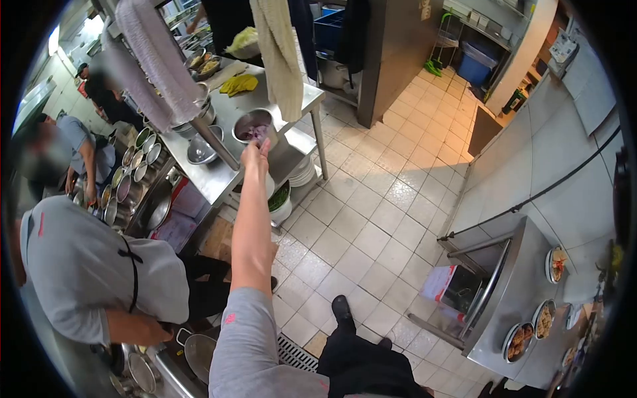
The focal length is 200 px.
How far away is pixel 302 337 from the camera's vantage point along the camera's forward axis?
3.671 feet

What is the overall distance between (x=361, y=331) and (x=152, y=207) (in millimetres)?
1503

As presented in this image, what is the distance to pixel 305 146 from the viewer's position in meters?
2.093

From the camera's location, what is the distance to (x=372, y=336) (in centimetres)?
106.1

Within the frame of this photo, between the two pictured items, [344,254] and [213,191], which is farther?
[344,254]

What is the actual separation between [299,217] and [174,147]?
932 mm

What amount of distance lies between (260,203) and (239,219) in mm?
61

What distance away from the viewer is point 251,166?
18.85 inches

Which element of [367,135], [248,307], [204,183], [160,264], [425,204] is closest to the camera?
[248,307]

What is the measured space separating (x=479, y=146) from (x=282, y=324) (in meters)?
2.186

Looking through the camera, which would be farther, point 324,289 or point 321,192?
point 321,192

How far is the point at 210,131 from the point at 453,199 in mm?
1579

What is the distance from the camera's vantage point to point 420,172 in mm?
1454

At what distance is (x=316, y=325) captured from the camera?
114.6cm

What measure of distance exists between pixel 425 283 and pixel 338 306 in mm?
623

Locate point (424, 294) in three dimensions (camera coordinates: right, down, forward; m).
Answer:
(0.729, 0.656, 1.160)

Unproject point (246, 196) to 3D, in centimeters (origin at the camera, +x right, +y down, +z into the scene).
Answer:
(-16.1, -0.6, 44.0)

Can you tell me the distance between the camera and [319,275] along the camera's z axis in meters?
1.275

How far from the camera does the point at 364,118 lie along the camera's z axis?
1.515 meters

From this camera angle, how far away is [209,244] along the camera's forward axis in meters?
1.365

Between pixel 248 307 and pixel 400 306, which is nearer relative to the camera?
pixel 248 307

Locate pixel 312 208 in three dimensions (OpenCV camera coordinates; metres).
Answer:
(-0.043, 0.069, 1.421)

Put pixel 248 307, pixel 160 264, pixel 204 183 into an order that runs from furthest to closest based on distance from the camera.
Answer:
pixel 204 183 → pixel 160 264 → pixel 248 307
